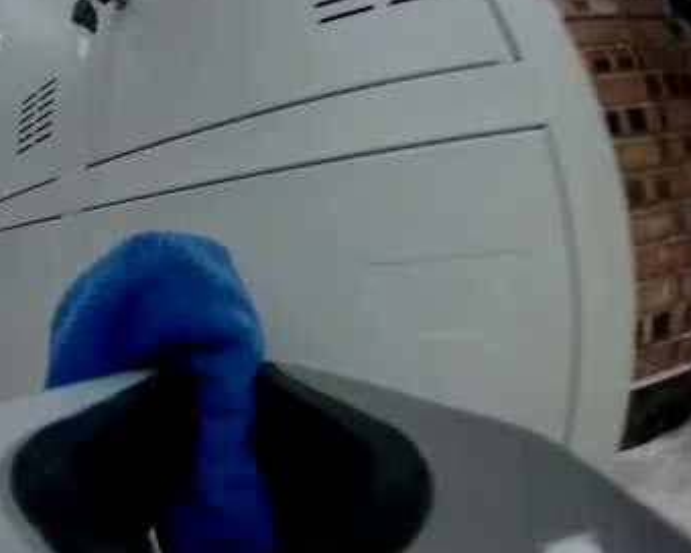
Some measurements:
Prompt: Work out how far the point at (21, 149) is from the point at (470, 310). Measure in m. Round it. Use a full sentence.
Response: Going straight from the point at (21, 149) to the point at (470, 310) covers 0.36 meters.

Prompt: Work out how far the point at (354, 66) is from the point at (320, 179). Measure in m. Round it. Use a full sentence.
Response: Going straight from the point at (354, 66) to the point at (320, 179) covers 0.06 meters.

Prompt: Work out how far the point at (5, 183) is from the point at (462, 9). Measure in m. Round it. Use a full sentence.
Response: Going straight from the point at (5, 183) to the point at (462, 9) covers 0.38 meters.

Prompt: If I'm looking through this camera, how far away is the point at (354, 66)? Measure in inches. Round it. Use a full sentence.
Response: Relative to the camera, the point at (354, 66) sits at a depth of 5 inches.

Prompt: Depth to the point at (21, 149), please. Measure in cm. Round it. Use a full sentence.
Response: Seen from the camera, the point at (21, 149) lies at a depth of 16 centimeters.

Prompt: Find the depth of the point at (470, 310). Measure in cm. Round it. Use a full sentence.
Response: The range from the camera to the point at (470, 310) is 13 centimeters.

